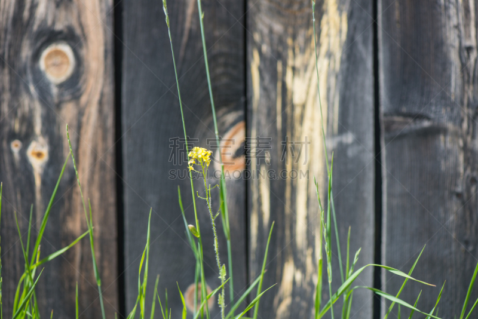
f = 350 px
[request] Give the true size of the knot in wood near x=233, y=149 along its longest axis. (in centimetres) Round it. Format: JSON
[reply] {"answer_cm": 5}
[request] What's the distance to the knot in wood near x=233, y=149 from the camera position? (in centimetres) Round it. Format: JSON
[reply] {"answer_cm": 36}
